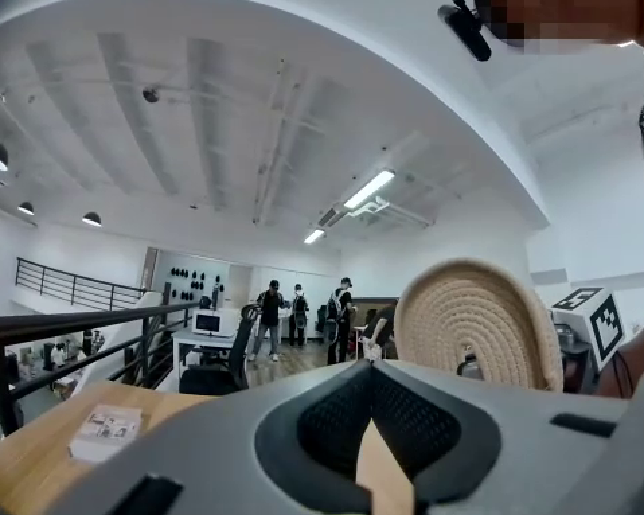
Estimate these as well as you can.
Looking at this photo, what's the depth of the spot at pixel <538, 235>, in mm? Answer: 1514 millimeters.
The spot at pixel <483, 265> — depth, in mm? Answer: 131 millimeters.
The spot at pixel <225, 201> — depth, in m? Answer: 5.312 meters.
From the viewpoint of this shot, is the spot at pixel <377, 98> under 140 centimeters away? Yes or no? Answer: Yes.
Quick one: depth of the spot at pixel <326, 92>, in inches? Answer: 77.9 inches.
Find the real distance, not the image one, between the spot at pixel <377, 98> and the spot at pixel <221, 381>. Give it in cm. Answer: 228.8 centimeters.
